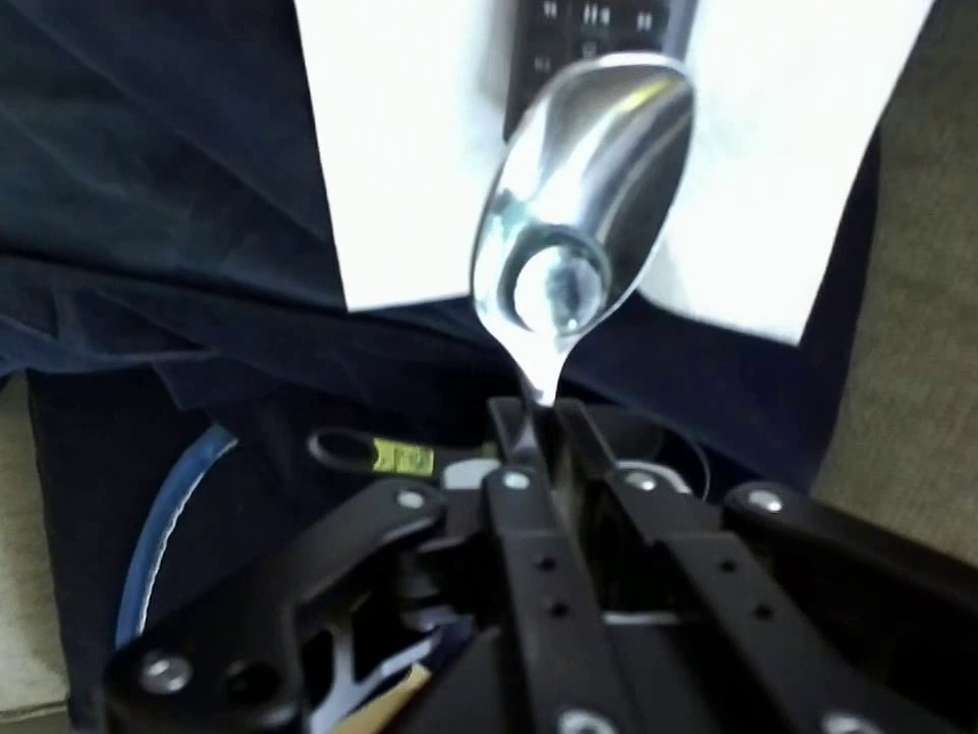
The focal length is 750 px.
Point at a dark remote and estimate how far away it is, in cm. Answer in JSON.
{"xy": [606, 32], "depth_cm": 20.8}
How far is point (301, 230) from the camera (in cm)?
28.1
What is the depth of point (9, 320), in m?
0.34
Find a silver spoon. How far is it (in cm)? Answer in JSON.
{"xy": [583, 192], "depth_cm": 13.8}
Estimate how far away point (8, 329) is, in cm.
35.2
